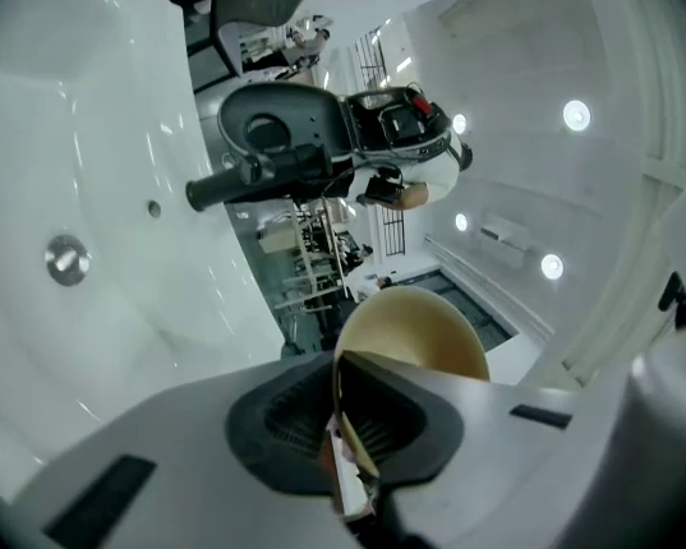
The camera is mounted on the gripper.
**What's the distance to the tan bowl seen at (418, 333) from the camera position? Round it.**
about 14 centimeters

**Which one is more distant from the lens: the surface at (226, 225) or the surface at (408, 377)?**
the surface at (226, 225)

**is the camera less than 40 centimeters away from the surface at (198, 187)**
yes

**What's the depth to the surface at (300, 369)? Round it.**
about 9 centimeters

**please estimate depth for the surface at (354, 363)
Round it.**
about 9 centimeters

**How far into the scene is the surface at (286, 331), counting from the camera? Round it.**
about 208 centimeters

